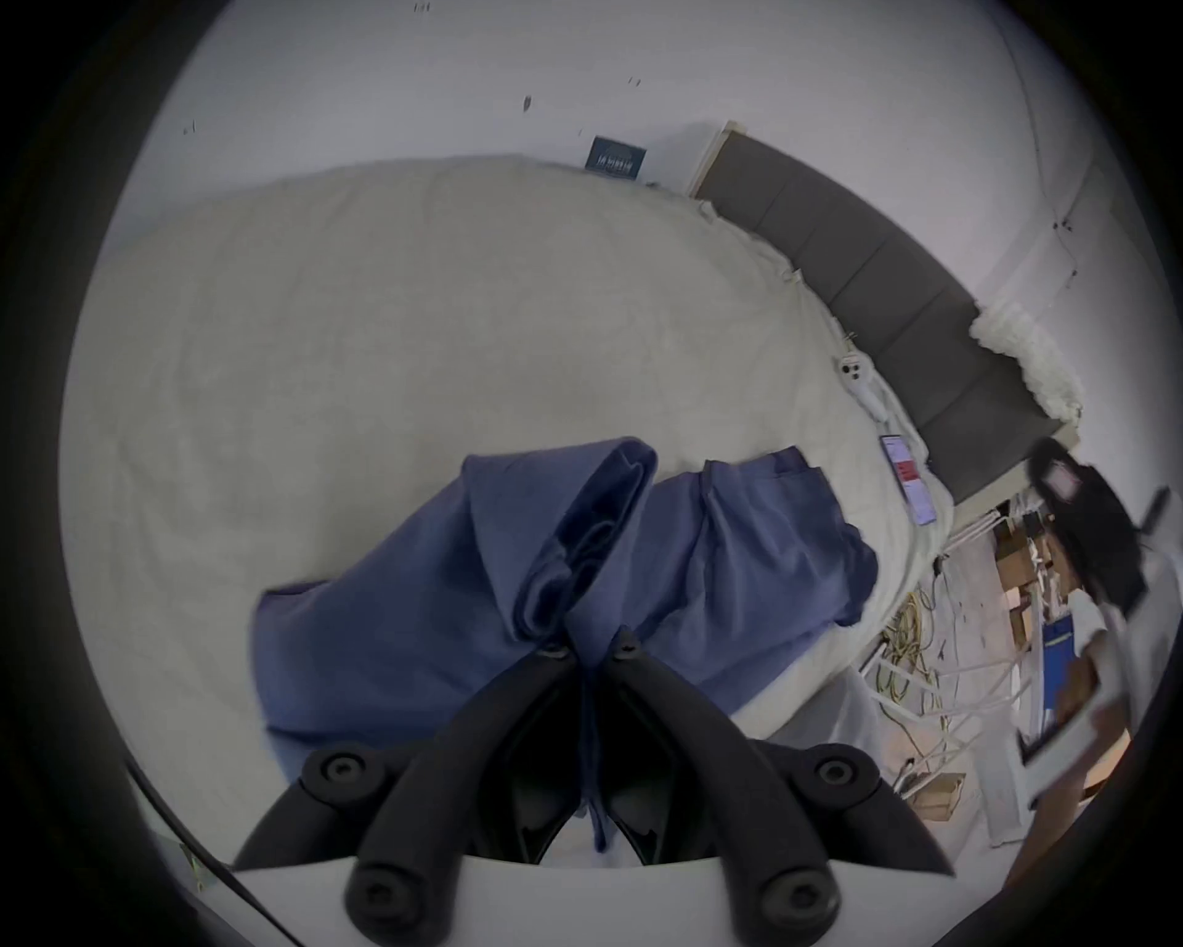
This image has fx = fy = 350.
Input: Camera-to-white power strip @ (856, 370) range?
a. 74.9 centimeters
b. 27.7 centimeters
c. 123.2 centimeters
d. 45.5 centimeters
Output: d.
